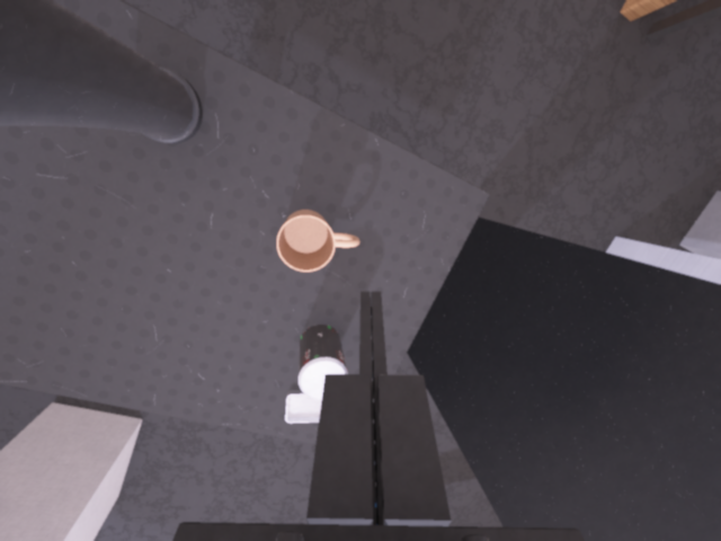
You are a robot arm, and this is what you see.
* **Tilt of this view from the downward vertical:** 21 deg
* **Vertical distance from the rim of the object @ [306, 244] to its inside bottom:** 3 inches
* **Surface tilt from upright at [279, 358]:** 90 deg
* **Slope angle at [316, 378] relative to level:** 0 deg
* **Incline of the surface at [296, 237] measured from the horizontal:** 0 deg
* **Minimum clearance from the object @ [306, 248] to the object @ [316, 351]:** 5 inches
